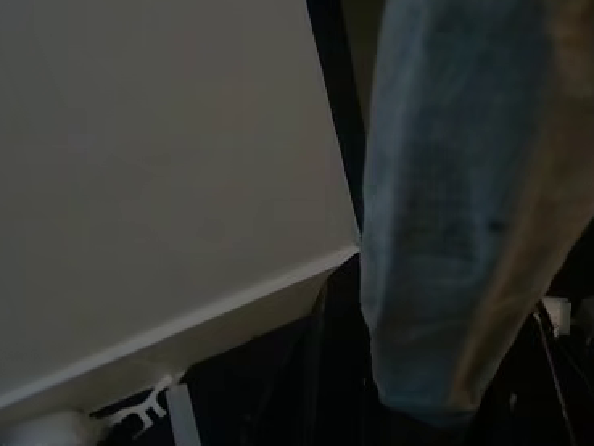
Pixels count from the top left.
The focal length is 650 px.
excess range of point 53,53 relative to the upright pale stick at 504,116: 43 cm.
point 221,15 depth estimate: 50 cm.
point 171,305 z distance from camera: 74 cm.
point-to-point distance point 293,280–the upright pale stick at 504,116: 73 cm.
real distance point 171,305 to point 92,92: 30 cm.
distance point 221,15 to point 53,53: 12 cm.
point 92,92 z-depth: 52 cm.
